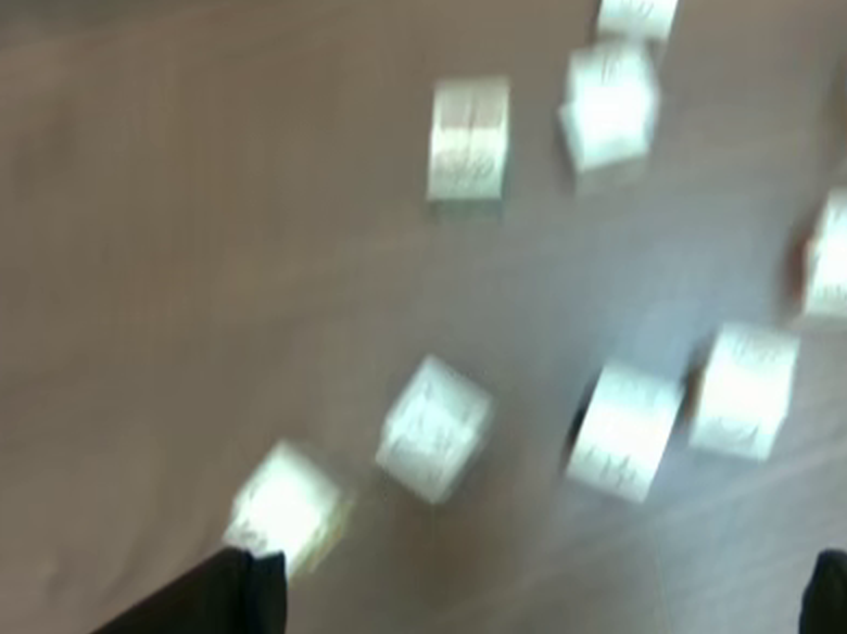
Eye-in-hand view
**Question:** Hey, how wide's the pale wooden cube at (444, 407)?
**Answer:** 3.4 centimeters

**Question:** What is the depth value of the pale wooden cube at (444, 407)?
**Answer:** 26.1 centimeters

